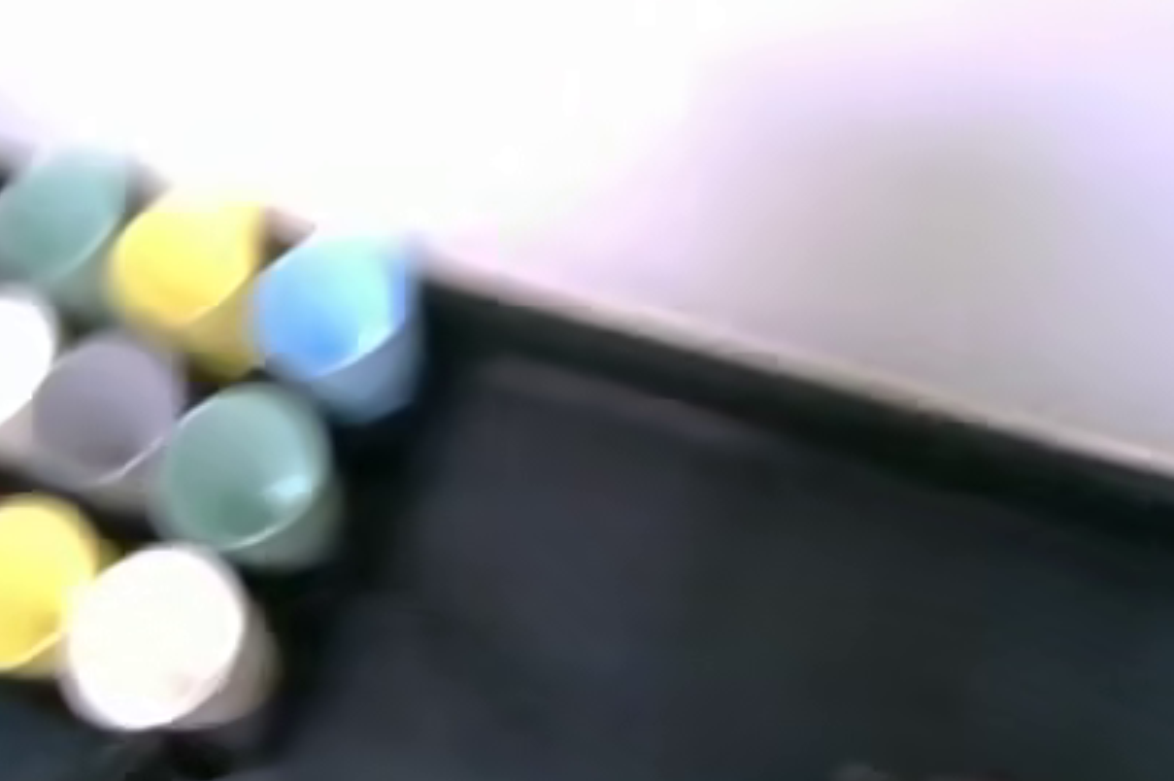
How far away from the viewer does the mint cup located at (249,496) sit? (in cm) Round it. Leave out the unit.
44

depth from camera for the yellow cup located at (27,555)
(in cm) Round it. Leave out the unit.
42

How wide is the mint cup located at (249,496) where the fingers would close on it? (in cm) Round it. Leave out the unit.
8

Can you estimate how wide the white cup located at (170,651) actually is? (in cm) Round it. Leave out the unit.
9

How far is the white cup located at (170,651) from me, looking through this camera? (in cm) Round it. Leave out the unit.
40

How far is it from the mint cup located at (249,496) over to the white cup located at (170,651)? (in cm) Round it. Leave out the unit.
8

